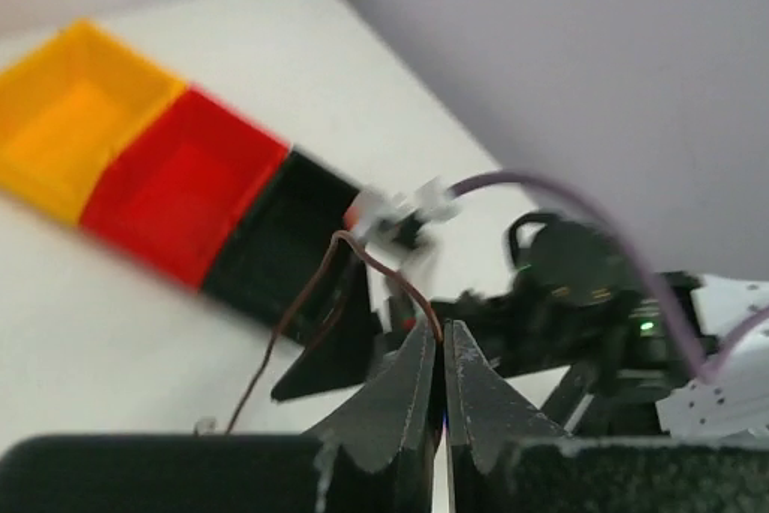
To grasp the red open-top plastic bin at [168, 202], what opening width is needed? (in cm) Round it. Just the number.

12

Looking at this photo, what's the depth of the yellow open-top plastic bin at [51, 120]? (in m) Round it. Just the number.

0.60

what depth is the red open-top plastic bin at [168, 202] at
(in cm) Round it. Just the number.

61

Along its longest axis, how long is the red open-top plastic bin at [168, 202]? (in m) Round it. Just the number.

0.18

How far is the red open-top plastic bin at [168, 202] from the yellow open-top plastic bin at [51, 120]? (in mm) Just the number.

141

